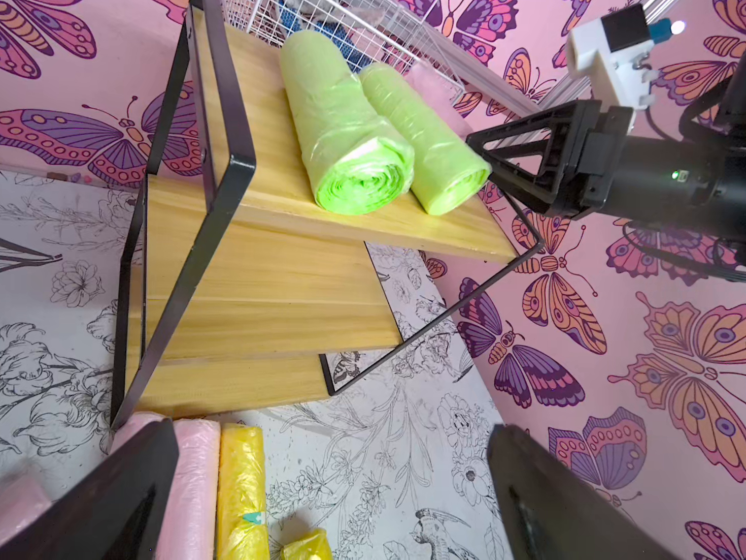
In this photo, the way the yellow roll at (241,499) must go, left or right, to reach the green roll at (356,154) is right.
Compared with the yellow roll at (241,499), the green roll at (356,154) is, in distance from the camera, closer.
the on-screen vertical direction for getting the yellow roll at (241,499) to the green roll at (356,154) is up
